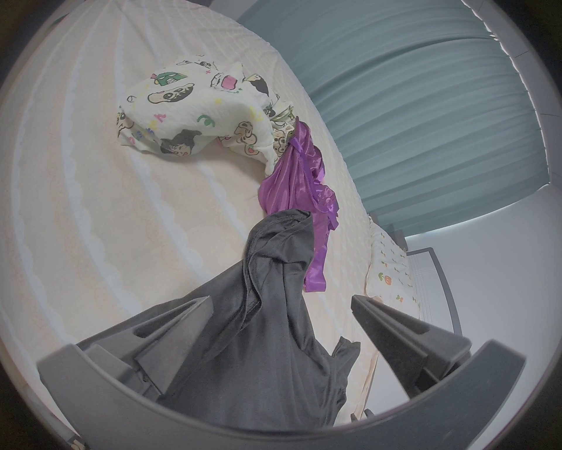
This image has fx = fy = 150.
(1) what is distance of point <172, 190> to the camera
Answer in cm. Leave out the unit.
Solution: 14.5
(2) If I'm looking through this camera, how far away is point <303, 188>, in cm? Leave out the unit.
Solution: 23.2
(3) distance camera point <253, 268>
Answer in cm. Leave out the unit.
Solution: 19.1
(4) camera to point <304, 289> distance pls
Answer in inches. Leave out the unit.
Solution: 10.4
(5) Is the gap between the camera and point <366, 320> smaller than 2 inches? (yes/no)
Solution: no
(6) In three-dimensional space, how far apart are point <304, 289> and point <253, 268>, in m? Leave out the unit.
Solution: 0.126
